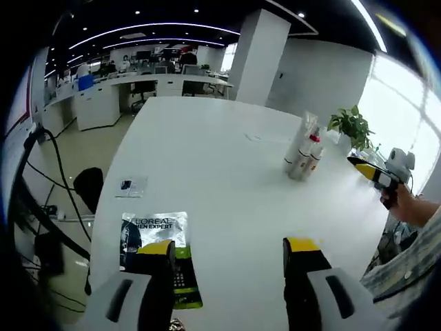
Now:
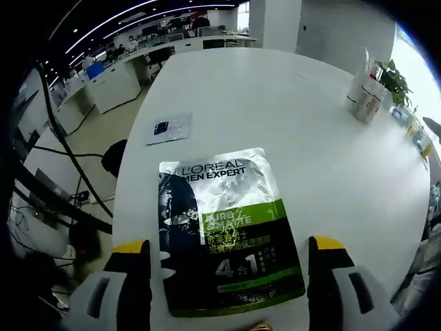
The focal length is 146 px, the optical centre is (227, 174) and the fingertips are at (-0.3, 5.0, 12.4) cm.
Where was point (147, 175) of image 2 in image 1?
[114, 219]
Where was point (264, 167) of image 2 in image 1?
[184, 225]
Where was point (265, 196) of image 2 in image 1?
[181, 243]
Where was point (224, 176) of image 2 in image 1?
[159, 228]
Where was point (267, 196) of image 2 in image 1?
[181, 243]
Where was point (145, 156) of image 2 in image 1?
[114, 205]
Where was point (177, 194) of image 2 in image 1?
[131, 234]
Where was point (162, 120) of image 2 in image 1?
[127, 178]
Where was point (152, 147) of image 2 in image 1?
[118, 199]
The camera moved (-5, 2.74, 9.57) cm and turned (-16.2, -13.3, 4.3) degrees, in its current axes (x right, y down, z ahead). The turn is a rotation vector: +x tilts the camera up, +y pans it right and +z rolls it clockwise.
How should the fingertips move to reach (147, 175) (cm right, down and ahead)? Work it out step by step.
Match in image 1: (114, 219)
Lens distortion: too large to triangulate
Depth by eye ≈ 14.8 cm
Right of the camera ≈ -9.0 cm
Down from the camera ≈ 0.1 cm
Offset = (right, down, depth) − fingertips = (-9.0, 0.1, 14.8) − (-0.3, 5.0, 12.4) = (-8.7, -4.9, 2.4) cm
Is that point where the fingertips would close? no
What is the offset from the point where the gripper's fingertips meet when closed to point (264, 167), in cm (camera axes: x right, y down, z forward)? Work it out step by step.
Match in image 1: (184, 225)
Lens distortion: too large to triangulate
Depth by eye ≈ 15.2 cm
Right of the camera ≈ 4.0 cm
Down from the camera ≈ -0.8 cm
Offset = (right, down, depth) − fingertips = (4.0, -0.8, 15.2) − (-0.3, 5.0, 12.4) = (4.3, -5.8, 2.8) cm
Is that point where the fingertips would close? no
